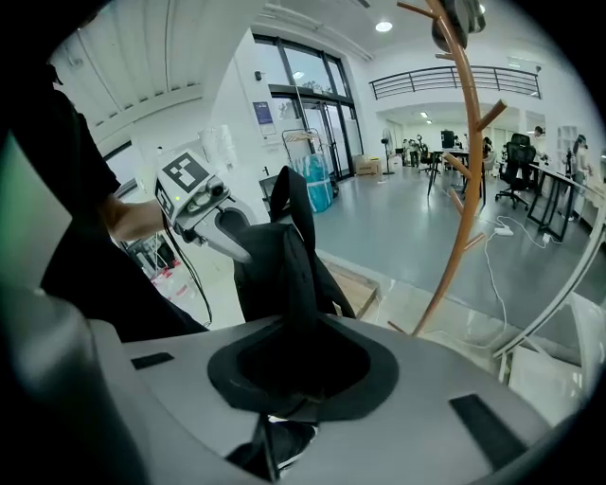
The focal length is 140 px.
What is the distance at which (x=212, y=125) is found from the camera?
145.7 centimetres

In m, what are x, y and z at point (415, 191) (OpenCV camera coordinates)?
(2.029, -0.959, 2.201)

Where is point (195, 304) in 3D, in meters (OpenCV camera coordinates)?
(-1.569, 0.870, 1.621)

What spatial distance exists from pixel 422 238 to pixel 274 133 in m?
2.885

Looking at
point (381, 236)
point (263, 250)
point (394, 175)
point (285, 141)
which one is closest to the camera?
point (263, 250)

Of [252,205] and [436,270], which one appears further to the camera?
[252,205]

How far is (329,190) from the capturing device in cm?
234.5

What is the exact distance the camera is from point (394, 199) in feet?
6.911

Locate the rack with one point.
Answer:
[470,194]

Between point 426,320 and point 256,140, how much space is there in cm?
300.4

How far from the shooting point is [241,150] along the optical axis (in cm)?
193.6

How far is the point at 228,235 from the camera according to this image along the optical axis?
204 mm

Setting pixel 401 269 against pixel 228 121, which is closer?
pixel 401 269

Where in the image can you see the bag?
(283, 276)

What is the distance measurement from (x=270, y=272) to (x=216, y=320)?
1750mm

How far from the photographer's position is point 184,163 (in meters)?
0.154

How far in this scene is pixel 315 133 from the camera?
3.047 meters

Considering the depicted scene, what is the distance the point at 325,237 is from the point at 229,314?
4.674 ft

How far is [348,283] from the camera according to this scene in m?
1.129
